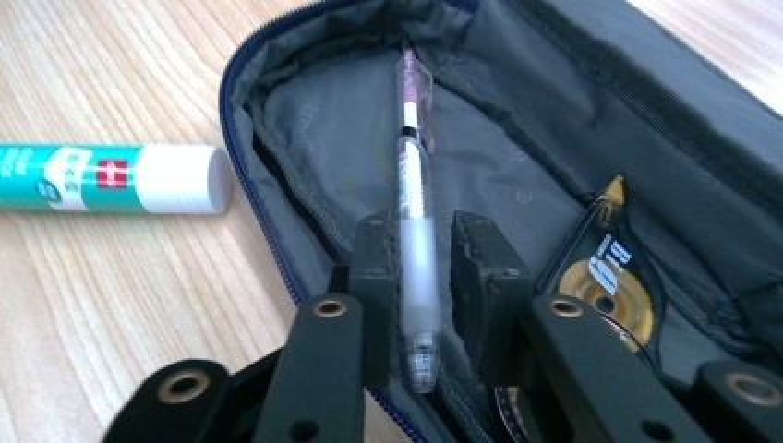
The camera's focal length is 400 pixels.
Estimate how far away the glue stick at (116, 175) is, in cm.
14.2
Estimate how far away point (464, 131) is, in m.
0.174
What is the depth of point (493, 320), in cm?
7.5
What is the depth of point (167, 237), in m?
0.155
